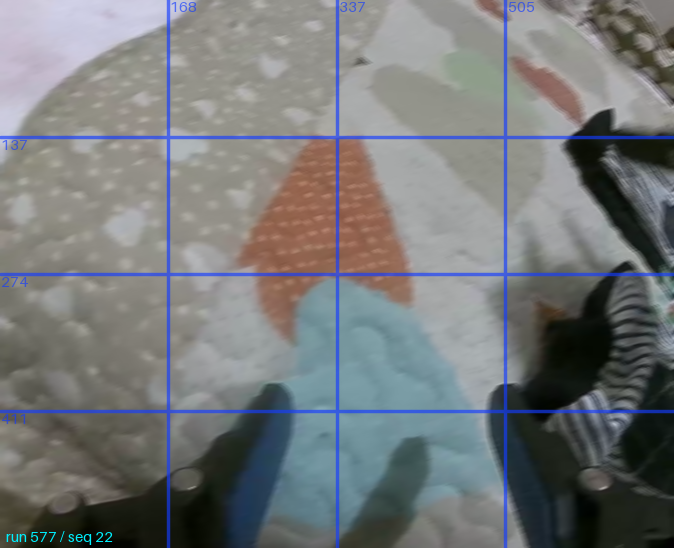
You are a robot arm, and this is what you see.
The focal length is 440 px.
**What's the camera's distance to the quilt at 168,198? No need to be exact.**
Depth: 13 centimetres.

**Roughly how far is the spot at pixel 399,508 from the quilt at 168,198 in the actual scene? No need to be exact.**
I get 13 centimetres.

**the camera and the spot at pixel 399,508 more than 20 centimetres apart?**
nope

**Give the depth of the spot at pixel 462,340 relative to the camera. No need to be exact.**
Looks like 17 centimetres.

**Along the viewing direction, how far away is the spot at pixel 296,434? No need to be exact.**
The spot at pixel 296,434 sits about 13 centimetres away.

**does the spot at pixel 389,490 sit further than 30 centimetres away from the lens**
nope

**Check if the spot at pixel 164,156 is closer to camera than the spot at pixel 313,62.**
yep

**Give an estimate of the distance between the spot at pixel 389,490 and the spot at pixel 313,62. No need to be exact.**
Straight line: 21 centimetres.

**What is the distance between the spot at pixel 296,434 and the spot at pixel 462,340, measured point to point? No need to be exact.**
Approximately 8 centimetres.

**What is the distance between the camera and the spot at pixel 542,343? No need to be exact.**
Approximately 19 centimetres.

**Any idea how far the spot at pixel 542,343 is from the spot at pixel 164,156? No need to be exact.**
Around 18 centimetres.

